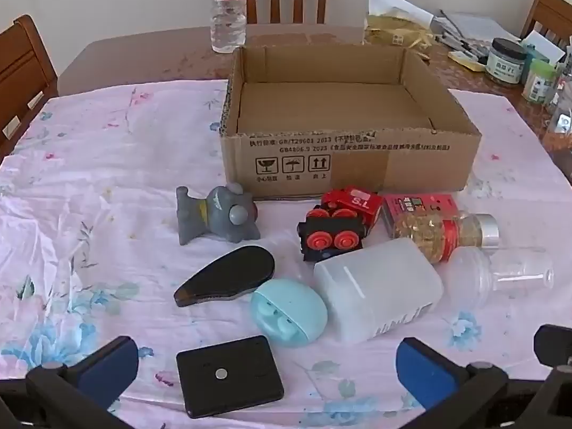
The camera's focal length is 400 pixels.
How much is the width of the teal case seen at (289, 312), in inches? 2.3
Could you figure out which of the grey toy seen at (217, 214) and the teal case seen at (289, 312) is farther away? grey toy
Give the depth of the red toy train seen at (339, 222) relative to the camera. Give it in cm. 30.8
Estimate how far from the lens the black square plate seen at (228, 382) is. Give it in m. 0.258
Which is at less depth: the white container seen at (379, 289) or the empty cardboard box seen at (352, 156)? white container
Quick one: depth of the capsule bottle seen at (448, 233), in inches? 12.0
